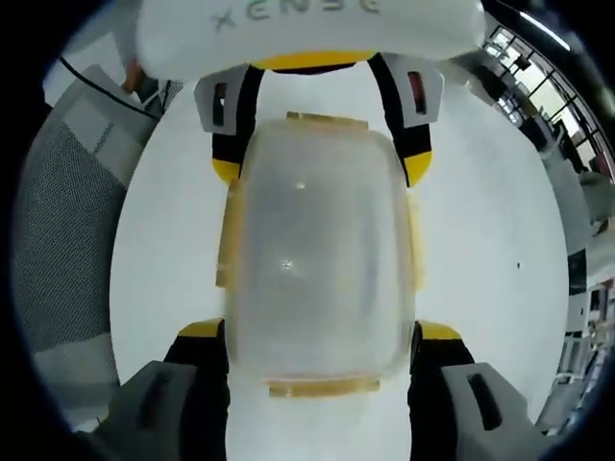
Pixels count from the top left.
### Can you tell how far the container located at 317,259 is from the camera?
Maybe 0.129 m.

### Could you estimate how far the point at 393,71 is from the camera?
Approximately 0.062 m.

### The container located at 317,259 and the point at 287,78: distance?
About 0.286 m apart.

### which one closer to camera, the point at 177,277 or the point at 181,91?
That would be the point at 177,277.

